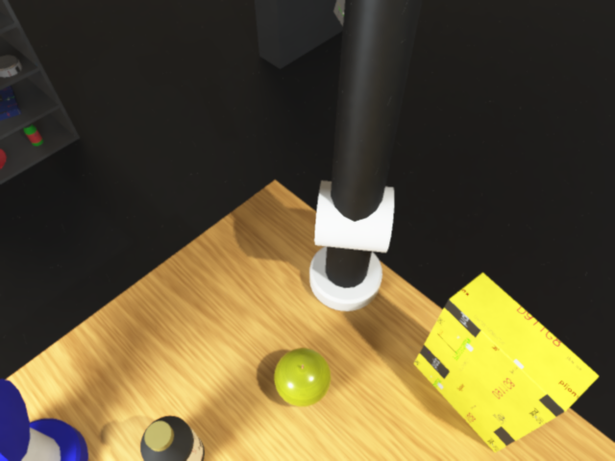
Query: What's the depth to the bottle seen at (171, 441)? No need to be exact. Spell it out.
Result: Fifty-five centimetres
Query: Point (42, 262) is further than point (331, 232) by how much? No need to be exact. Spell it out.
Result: One hundred centimetres
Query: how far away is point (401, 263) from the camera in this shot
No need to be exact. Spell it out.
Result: One hundred sixty-four centimetres
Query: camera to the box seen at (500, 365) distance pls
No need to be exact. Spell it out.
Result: Fifty-three centimetres
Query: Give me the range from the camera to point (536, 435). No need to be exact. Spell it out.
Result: Sixty-seven centimetres
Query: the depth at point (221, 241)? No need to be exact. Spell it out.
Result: Eighty-five centimetres
